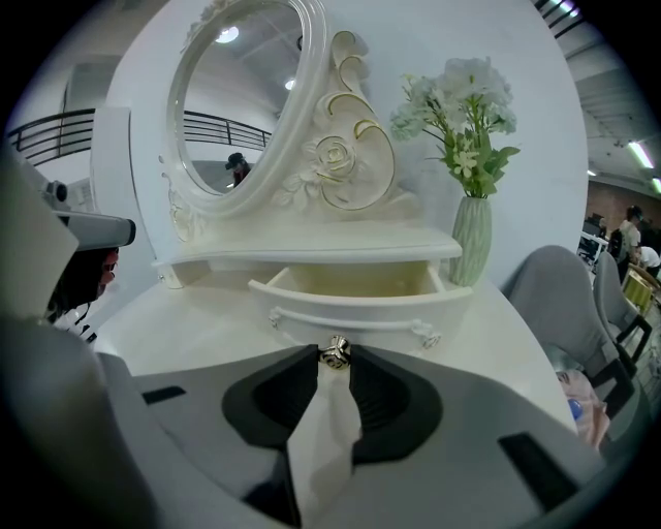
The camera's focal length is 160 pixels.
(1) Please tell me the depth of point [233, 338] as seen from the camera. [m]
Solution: It's about 0.178 m away.
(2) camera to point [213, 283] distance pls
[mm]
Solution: Roughly 322 mm from the viewpoint.
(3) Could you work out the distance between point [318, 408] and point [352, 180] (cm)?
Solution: About 27.0 cm, straight-line.
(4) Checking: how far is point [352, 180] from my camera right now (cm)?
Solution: About 21.1 cm.
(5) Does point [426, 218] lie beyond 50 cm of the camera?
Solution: No.
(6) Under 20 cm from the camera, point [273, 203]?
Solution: No.
